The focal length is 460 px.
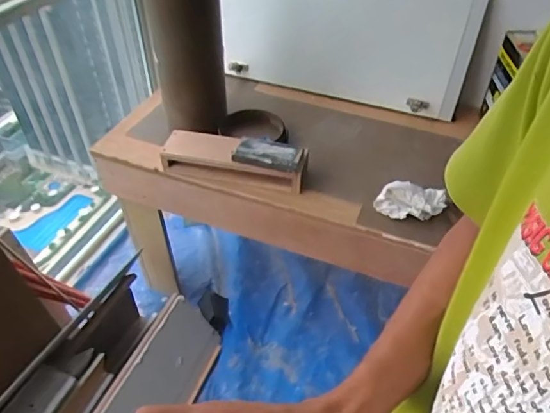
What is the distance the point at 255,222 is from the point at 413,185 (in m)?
0.379

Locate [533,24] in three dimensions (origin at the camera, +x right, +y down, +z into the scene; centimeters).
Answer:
(69.2, -48.7, 123.8)

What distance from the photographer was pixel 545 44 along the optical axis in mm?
239

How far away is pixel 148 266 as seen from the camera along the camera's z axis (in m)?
1.468

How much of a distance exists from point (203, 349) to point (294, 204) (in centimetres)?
63.1

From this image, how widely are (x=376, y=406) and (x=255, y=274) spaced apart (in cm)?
137.2

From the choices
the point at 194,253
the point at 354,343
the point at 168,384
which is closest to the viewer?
the point at 168,384

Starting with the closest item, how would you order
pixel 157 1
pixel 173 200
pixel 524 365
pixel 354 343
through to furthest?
pixel 524 365 → pixel 157 1 → pixel 173 200 → pixel 354 343

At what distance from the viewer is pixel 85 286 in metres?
1.651

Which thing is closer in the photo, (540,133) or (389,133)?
(540,133)

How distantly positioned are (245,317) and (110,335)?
42.5 centimetres

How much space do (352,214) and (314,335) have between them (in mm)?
623

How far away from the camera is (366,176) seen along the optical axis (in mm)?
1200

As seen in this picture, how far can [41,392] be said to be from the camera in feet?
3.692

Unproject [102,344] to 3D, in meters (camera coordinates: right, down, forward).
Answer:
(-0.525, 0.420, 1.412)

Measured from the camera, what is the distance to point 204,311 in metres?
1.523

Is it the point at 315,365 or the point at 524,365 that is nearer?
the point at 524,365

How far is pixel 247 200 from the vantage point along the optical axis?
3.634 feet

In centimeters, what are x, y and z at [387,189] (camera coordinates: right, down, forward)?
(24.7, -3.7, 102.1)

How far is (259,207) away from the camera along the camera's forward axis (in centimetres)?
109.7

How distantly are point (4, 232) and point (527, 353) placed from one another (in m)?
1.287

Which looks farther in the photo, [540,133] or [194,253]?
[194,253]

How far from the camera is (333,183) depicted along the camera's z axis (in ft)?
3.884
